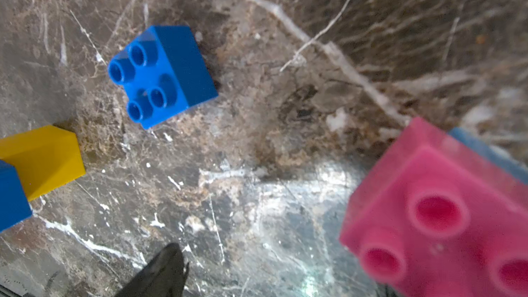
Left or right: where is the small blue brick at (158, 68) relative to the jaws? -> The small blue brick at (158, 68) is positioned to the gripper's left.
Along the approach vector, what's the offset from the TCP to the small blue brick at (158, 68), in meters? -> In the gripper's forward direction, the gap from the tips to the small blue brick at (158, 68) measures 0.028m.
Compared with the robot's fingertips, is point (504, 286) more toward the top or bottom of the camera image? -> Point (504, 286) is closer to the bottom edge than the robot's fingertips.
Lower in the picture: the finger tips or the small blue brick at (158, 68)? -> The finger tips are lower in the picture.
